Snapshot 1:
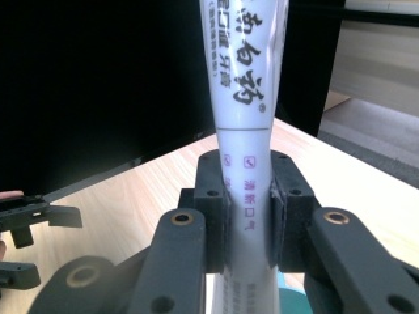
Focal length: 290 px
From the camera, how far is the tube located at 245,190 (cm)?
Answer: roughly 8.3 cm
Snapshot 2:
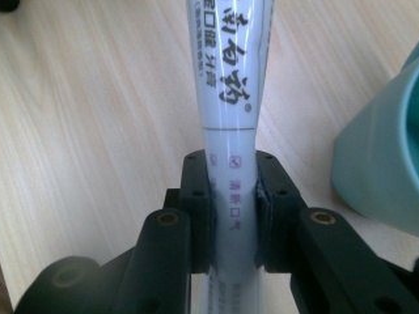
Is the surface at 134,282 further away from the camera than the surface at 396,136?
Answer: nope
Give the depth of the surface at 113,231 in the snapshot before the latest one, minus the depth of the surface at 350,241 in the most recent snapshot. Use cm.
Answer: 33.5 cm
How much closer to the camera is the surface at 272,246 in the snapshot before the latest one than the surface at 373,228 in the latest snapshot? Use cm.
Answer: 10.1 cm
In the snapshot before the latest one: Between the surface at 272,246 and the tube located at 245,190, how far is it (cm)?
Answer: roughly 2.0 cm
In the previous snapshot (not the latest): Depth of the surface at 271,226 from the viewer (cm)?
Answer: roughly 8.7 cm
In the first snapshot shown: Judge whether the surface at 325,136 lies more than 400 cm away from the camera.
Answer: nope
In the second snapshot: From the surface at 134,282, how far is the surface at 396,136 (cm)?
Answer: roughly 9.9 cm
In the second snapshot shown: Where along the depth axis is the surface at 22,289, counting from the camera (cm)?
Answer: roughly 20.1 cm
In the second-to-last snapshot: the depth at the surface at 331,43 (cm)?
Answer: roughly 113.7 cm
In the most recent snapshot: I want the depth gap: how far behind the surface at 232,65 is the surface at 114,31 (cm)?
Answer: roughly 15.7 cm
